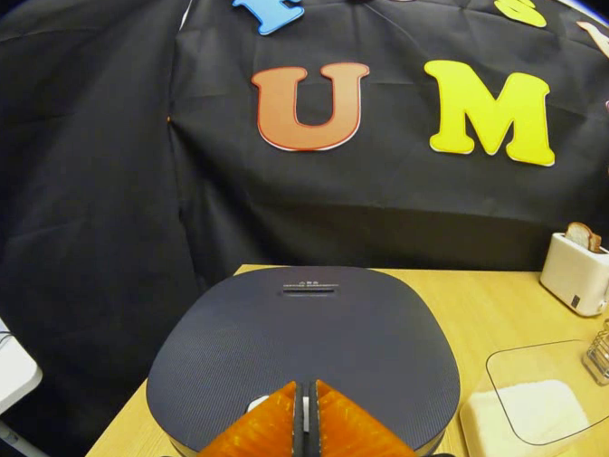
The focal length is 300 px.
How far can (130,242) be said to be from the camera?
701 millimetres

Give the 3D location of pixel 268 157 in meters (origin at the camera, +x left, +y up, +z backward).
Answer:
(0.089, 0.201, -0.694)

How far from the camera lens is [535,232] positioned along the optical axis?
1.863 ft

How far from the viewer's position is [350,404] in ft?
0.34

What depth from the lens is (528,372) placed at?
28.5 centimetres

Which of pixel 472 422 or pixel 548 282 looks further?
pixel 548 282

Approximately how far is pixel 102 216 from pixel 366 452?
812mm

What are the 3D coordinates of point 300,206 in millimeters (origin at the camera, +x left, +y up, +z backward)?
(9, 61, -703)

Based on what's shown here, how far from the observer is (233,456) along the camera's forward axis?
0.07 meters

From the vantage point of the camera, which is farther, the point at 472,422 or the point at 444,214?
the point at 444,214

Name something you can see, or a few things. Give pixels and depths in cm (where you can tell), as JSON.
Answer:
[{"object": "clear lid", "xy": [525, 412]}, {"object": "pale button", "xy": [260, 404]}, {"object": "rice cooker", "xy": [304, 346], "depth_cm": 16.5}]

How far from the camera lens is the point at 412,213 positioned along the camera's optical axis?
0.65 meters

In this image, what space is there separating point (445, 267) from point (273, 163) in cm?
53.4

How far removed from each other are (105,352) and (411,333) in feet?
2.85

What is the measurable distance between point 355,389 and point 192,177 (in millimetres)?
776

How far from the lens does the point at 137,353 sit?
705 mm

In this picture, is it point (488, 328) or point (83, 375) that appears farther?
point (83, 375)

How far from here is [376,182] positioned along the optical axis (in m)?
0.65
